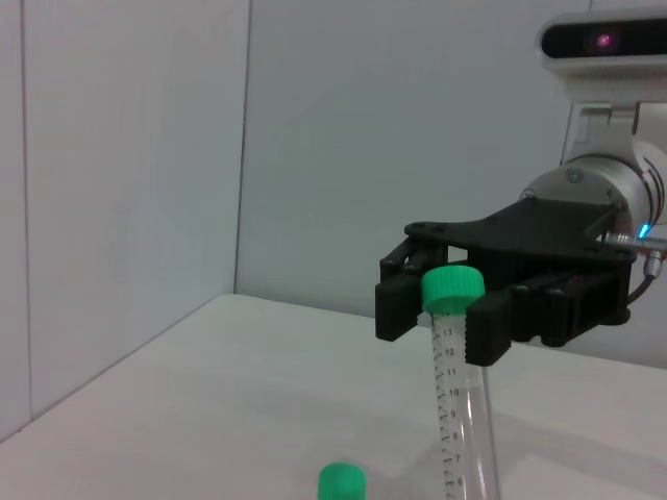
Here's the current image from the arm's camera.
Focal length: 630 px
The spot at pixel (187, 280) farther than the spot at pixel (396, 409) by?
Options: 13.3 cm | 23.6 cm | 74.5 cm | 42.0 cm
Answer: 13.3 cm
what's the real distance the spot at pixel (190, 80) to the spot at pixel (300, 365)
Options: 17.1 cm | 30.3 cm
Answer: 30.3 cm
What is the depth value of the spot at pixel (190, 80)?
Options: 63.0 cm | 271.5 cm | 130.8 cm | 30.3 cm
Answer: 63.0 cm
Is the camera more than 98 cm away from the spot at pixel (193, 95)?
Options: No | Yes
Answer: No
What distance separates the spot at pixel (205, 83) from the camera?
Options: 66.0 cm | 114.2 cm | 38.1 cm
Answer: 66.0 cm
